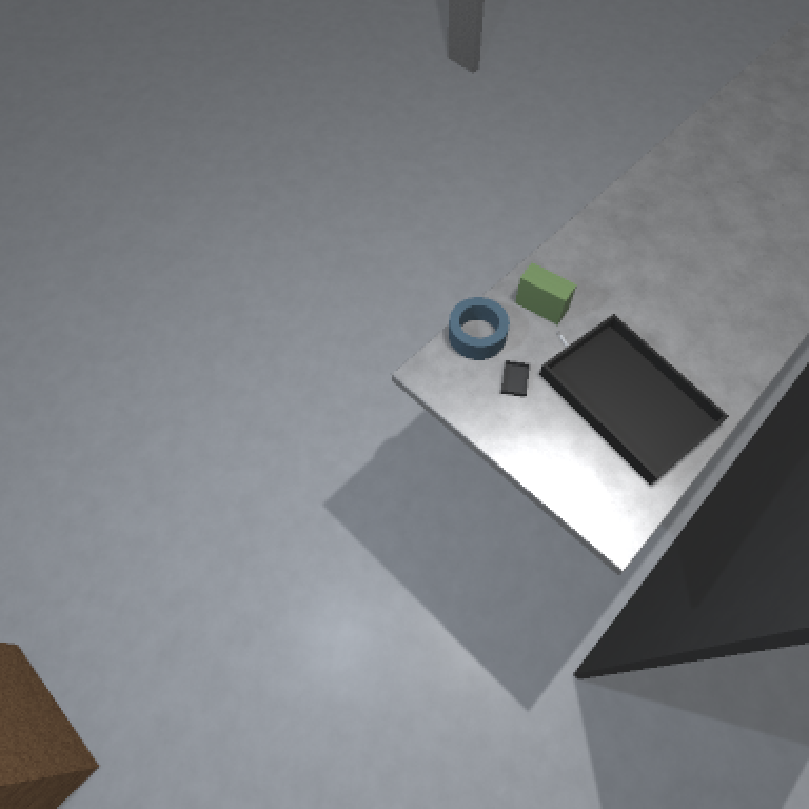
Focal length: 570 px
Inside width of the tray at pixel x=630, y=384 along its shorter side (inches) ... 7.0
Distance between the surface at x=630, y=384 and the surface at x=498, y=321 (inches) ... 10.9
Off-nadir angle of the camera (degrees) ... 28
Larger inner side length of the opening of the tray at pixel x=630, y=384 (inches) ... 10.6
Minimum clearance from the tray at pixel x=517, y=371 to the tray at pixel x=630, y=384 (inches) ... 0.8
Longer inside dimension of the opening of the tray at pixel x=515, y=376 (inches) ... 2.5
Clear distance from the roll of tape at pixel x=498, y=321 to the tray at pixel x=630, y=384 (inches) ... 3.4
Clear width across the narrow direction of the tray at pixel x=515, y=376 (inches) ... 1.7
